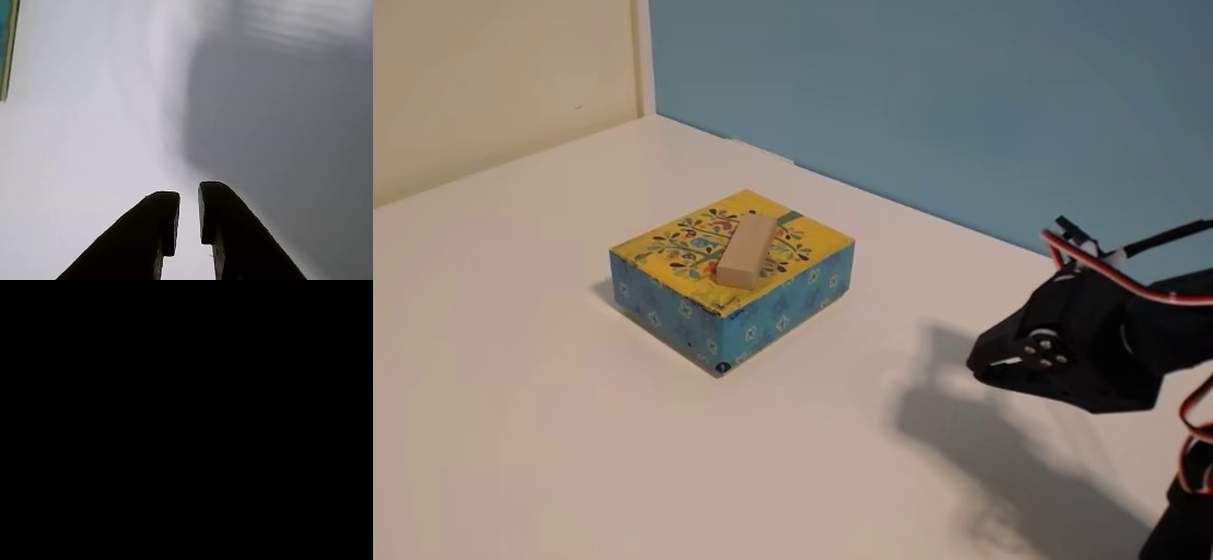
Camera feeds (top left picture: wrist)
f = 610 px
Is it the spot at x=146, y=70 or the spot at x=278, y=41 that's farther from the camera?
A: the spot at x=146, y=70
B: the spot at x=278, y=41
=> A
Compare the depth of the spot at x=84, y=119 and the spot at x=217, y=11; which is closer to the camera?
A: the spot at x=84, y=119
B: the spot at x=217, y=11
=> B
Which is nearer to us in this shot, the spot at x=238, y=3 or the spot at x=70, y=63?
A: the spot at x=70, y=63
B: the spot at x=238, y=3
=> B
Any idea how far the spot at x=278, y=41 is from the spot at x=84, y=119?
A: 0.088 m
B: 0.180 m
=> A
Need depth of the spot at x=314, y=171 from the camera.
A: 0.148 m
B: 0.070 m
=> A
